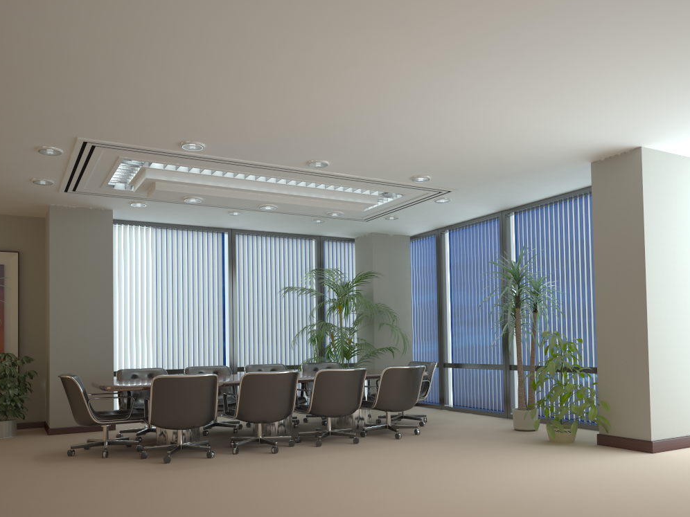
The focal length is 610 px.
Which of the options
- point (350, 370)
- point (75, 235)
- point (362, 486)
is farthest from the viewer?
point (75, 235)

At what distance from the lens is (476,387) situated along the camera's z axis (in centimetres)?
952

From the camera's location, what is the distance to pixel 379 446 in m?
6.50

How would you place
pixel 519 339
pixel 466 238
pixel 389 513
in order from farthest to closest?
pixel 466 238, pixel 519 339, pixel 389 513

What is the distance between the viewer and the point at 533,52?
424cm

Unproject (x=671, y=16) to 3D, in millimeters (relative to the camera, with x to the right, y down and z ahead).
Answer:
(1946, -1434, 3819)

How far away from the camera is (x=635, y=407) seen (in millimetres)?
6019

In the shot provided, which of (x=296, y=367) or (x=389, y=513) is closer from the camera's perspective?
(x=389, y=513)

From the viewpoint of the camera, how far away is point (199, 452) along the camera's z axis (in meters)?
6.30

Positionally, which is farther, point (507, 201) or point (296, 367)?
point (296, 367)

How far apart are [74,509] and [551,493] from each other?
3.41 meters

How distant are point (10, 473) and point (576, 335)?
663cm

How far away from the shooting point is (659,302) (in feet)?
20.1

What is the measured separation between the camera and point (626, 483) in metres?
4.59

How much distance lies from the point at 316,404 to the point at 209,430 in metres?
2.18

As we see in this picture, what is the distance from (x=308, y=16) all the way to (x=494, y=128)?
2.47 m

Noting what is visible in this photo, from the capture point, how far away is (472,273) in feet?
32.1

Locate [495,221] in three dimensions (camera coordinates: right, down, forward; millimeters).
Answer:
(2296, -561, 9427)

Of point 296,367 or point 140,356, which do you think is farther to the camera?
point 296,367

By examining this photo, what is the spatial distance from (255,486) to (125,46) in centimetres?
329

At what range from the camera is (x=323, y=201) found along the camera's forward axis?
25.8 feet

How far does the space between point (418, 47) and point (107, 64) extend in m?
2.10

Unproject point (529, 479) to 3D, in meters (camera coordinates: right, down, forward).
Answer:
(1.50, 1.78, 4.79)
